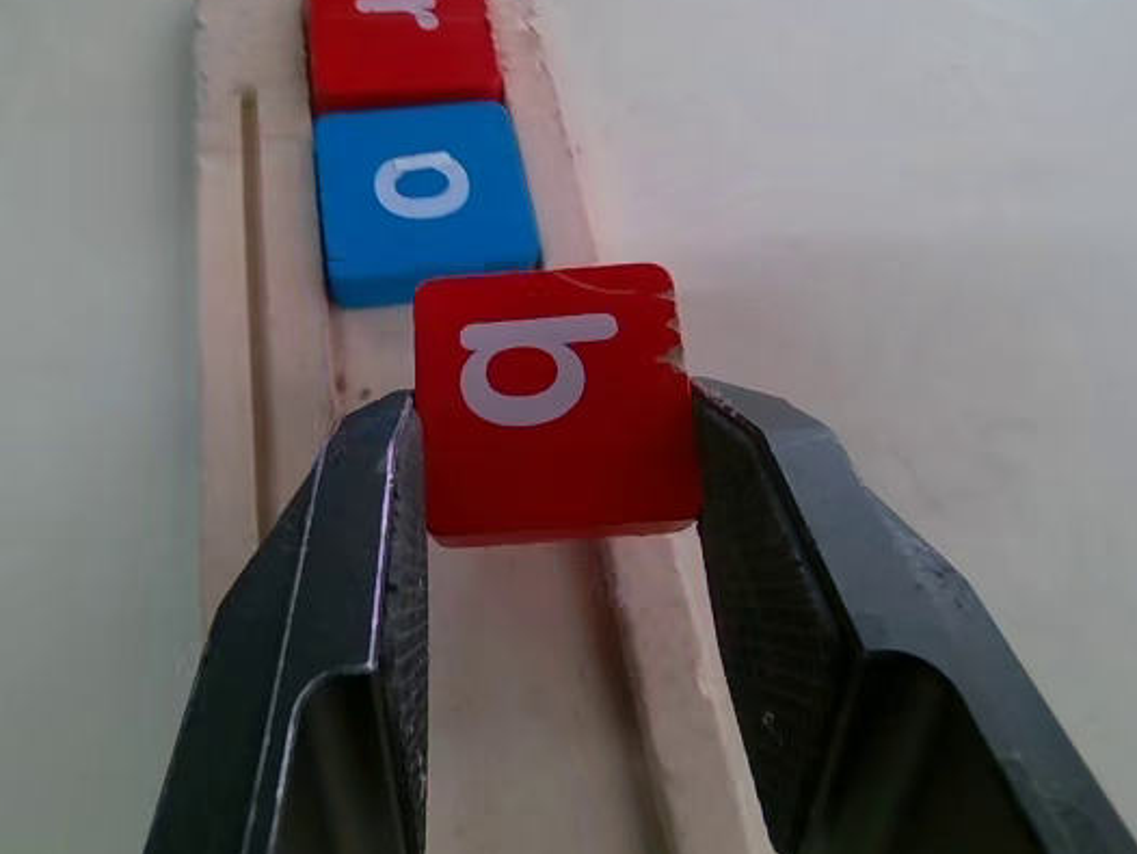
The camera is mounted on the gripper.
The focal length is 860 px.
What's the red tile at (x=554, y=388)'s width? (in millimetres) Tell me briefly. The width of the red tile at (x=554, y=388) is 30 millimetres.
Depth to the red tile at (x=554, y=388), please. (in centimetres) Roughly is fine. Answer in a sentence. Along the camera's viewing axis, the red tile at (x=554, y=388) is 9 centimetres out.
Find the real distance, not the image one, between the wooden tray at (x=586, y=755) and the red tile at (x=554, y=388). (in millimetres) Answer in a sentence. The wooden tray at (x=586, y=755) and the red tile at (x=554, y=388) sit about 43 millimetres from each other.
